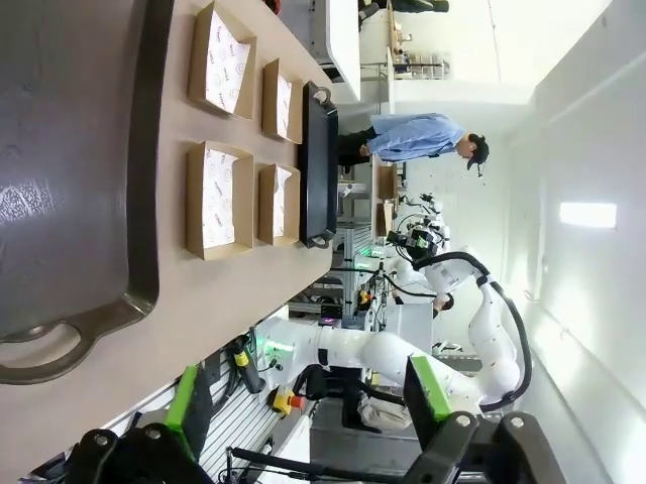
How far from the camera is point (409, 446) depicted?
380.2 cm

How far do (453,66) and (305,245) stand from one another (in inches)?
168.97

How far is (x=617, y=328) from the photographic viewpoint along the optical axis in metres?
2.075

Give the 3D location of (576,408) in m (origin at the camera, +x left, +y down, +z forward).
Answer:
(-2.313, 1.416, 2.442)

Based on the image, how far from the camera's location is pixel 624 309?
201.1 centimetres

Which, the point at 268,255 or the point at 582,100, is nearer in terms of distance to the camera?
the point at 268,255

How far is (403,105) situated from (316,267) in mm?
3732

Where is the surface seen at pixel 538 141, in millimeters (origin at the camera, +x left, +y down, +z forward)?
(-2619, -1271, 3639)

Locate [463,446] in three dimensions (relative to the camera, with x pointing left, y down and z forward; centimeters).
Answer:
(-4.0, 5.3, 8.4)

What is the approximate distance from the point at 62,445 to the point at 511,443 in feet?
1.101

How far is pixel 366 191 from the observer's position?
3039 mm

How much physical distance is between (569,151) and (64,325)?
3.960 metres

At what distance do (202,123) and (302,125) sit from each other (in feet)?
1.215

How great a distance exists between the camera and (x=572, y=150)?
286.5 centimetres

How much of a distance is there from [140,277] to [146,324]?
0.060 metres

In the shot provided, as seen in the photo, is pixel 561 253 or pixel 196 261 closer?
pixel 196 261

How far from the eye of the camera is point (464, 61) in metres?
3.952

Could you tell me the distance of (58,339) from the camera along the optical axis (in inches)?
9.63

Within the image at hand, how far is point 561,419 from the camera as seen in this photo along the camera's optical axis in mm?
2667

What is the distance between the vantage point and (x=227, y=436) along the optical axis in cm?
80.0

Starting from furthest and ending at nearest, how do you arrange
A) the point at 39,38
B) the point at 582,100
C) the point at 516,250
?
1. the point at 516,250
2. the point at 582,100
3. the point at 39,38

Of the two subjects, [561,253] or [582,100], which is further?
[561,253]

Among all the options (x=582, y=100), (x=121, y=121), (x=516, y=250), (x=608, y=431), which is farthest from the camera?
(x=516, y=250)
